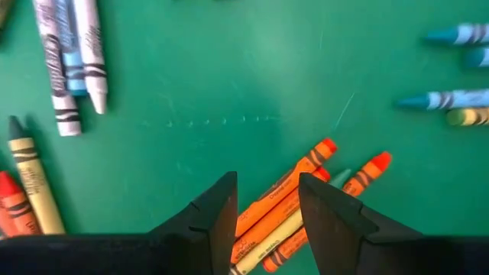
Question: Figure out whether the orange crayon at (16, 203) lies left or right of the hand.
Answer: left

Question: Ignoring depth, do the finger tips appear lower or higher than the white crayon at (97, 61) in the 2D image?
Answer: lower

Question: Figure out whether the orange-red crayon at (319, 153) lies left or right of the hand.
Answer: right

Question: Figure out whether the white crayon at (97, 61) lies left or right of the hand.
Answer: left

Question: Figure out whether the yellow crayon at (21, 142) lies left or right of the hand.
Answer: left

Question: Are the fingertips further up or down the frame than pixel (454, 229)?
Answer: up

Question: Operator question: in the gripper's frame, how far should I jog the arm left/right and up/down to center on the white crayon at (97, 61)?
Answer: left by 8.2cm / up by 5.0cm

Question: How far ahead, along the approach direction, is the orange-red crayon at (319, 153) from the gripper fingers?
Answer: around 1.9cm

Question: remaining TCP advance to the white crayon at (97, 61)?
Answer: around 2.6cm

